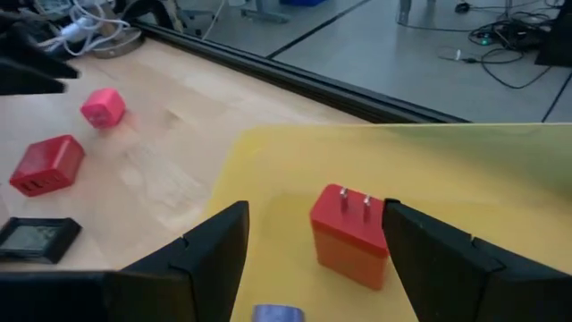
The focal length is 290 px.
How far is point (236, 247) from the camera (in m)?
0.09
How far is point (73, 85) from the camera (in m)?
0.47
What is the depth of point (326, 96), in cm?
31.8
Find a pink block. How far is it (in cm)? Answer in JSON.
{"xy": [104, 105], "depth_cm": 34.1}
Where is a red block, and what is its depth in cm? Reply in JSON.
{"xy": [45, 173], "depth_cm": 27.6}
